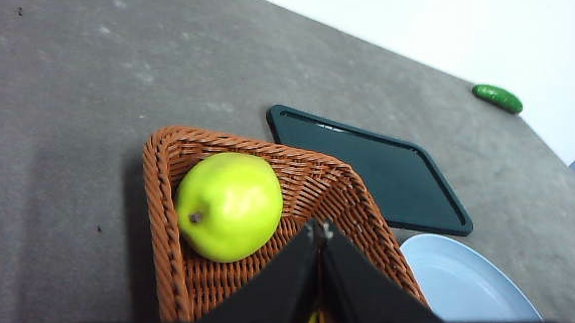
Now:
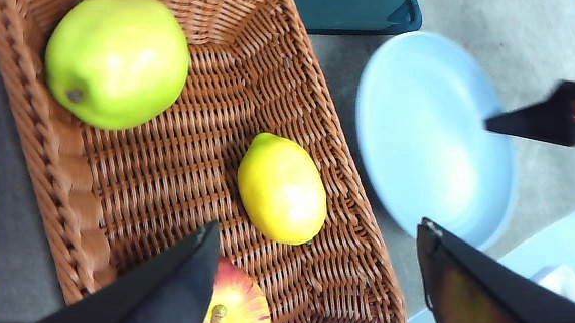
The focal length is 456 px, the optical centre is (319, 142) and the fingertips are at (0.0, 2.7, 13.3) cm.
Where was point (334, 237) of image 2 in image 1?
out of view
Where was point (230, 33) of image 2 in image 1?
[308, 209]
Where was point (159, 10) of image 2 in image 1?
[265, 164]
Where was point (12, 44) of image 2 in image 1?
[159, 173]
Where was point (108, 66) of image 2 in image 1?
[226, 195]
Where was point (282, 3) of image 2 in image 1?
[353, 180]
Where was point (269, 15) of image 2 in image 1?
[342, 191]
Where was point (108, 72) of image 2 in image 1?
[225, 198]
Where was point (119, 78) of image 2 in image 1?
[234, 203]
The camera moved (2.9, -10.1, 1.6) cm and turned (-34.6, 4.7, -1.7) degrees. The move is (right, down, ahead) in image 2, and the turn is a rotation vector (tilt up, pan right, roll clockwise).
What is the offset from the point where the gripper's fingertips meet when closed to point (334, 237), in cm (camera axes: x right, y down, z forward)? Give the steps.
Same point in image 1: out of view, so can't triangulate
Depth ≈ 33.5 cm
Right of the camera = (x − centre x) × depth / focal length = (334 − 319) × 33.5 / 456 = 1.1 cm
Down from the camera = (y − centre y) × depth / focal length = (237 − 142) × 33.5 / 456 = 7.0 cm
Offset = (right, down, depth) − fingertips = (1.1, 7.0, 33.5) − (0.0, 2.7, 13.3) = (1.1, 4.3, 20.2) cm
Is that point where the fingertips would close? no
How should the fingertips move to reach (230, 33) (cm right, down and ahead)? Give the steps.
Same point in image 1: (308, 209)
Lens distortion: small
Corrected for the turn = (308, 209) rotated by (34.6, -4.7, 1.7) degrees = (268, -84)
Disparity in y = -84 − 33 = -117 px
Pixels from centre = -84 − 142 = -226 px
Depth = (focal length × move down − pixels from centre × move ahead) / disparity = (456 × (-10.1) − (-226) × 1.6) / (-117) = (-4605.6 − (-361.6)) / (-117) = -4244 / (-117) = 36.3 cm
Right of the camera = (x − centre x) × depth / focal length = (230 − 319) × 36.3 / 456 = -7.1 cm
Down from the camera = (y − centre y) × depth / focal length = (33 − 142) × 36.3 / 456 = -8.7 cm
Offset = (right, down, depth) − fingertips = (-7.1, -8.7, 36.3) − (0.0, 2.7, 13.3) = (-7.1, -11.4, 23.0) cm
Is that point where the fingertips would close? no
